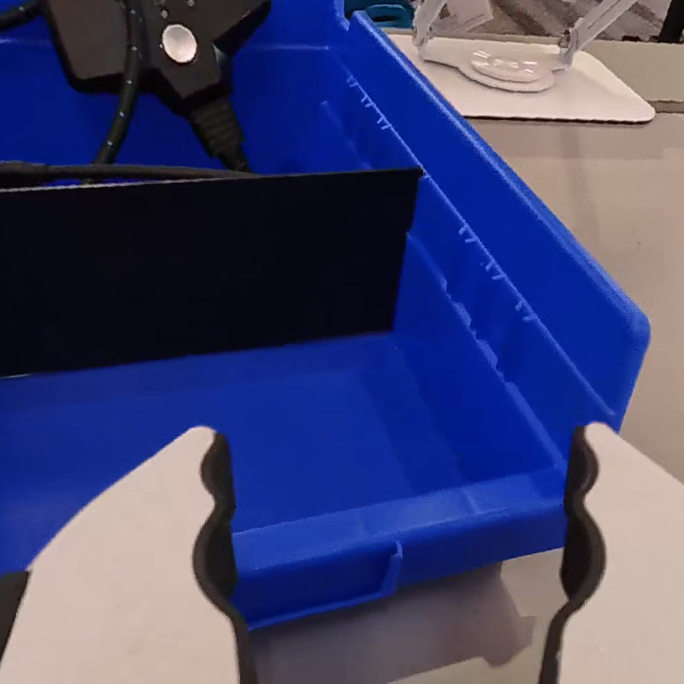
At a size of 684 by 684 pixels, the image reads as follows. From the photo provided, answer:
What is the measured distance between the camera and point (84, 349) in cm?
28.7

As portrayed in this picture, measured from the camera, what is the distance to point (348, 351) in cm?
31.5

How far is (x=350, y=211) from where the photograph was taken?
285 mm

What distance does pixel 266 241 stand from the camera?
28.2cm

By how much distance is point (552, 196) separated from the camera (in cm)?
46.0

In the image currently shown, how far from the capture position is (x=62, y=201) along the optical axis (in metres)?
0.251
